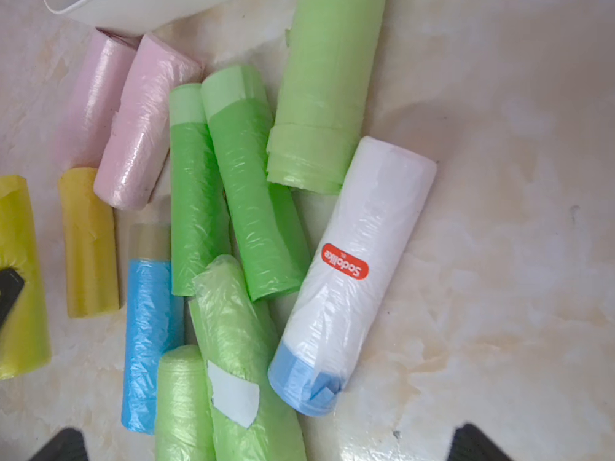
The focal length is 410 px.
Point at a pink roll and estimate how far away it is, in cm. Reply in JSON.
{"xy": [164, 69], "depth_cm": 32.2}
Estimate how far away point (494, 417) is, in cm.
20.9
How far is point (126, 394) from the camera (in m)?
0.318
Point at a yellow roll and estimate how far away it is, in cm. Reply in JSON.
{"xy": [90, 243], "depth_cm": 37.3}
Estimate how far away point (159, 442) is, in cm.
28.8
